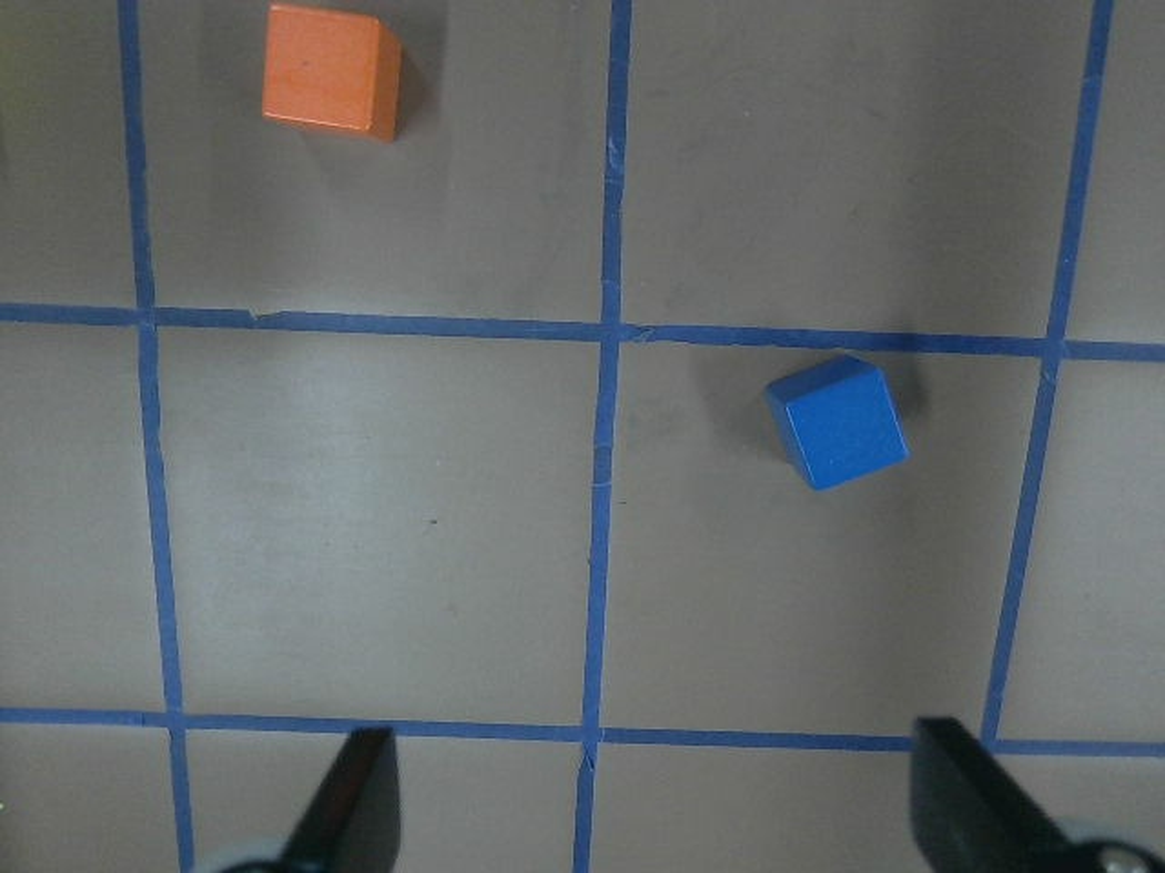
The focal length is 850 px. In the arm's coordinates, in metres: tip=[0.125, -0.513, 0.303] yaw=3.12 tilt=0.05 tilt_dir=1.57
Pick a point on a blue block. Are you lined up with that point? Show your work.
Blue block: pixel (834, 422)
Going straight down, the gripper lands at: (608, 452)
Error right in the image ≈ 0.109 m
Error up in the image ≈ 0.022 m
Image right, in the arm's axes = (cos(yaw), sin(yaw)) = (cos(3.12), sin(3.12)) = (-1.000, 0.022)
Image up, in the arm's axes = (-sin(yaw), cos(yaw)) = (-0.022, -1.000)
Move = error right · image right + error up · image up = 0.109 · (-1.000, 0.022) + 0.022 · (-0.022, -1.000) = (-0.109, -0.020) m
Goal = tip + move = (0.125, -0.513) + (-0.109, -0.020) = (0.016, -0.533) m
Length of the move = √((-0.109)² + (-0.020)²) = 0.111 m
Lined up (within 0.02 m)? 0.111 ≥ 0.02, so no
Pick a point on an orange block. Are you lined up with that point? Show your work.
Orange block: pixel (330, 70)
Going straight down, the gripper lands at: (608, 452)
Error right in the image ≈ -0.121 m
Error up in the image ≈ 0.186 m
Image right, in the arm's axes = (cos(yaw), sin(yaw)) = (cos(3.12), sin(3.12)) = (-1.000, 0.022)
Image up, in the arm's axes = (-sin(yaw), cos(yaw)) = (-0.022, -1.000)
Move = error right · image right + error up · image up = -0.121 · (-1.000, 0.022) + 0.186 · (-0.022, -1.000) = (0.117, -0.189) m
Goal = tip + move = (0.125, -0.513) + (0.117, -0.189) = (0.242, -0.702) m
Length of the move = √(0.117² + (-0.189)²) = 0.222 m
Lined up (within 0.02 m)? 0.222 ≥ 0.02, so no
